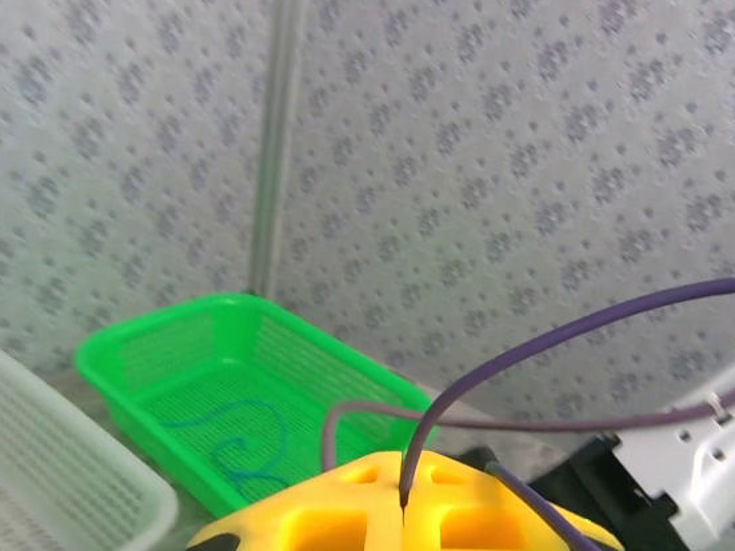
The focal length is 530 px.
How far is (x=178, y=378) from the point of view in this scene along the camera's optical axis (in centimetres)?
70.6

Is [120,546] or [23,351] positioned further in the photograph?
[23,351]

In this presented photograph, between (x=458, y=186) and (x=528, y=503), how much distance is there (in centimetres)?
72.9

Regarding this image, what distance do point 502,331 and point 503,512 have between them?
2.462ft

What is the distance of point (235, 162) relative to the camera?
870 millimetres

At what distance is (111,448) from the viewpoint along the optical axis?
0.458m

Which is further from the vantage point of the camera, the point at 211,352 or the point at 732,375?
the point at 211,352

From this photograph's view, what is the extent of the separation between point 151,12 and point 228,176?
0.270 m

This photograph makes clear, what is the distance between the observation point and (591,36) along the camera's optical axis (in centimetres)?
62.8

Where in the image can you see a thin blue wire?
(279, 431)

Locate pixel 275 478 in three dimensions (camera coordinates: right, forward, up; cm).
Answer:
(-10.3, 58.7, -22.7)

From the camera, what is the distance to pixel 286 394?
0.720m

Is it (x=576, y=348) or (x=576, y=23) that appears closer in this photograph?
(x=576, y=23)

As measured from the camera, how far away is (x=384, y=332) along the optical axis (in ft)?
2.991

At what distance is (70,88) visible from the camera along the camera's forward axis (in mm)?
609

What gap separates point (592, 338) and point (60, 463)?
65.0 centimetres

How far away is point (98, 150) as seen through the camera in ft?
2.173

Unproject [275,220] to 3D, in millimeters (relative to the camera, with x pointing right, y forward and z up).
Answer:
(-165, 958, 98)
